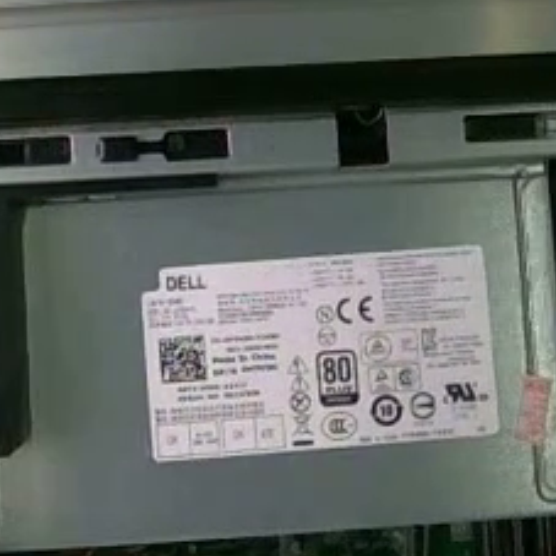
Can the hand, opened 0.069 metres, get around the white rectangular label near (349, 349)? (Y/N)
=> Y
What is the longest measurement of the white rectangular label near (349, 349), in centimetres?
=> 8 centimetres
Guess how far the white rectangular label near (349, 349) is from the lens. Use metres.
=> 0.22 metres
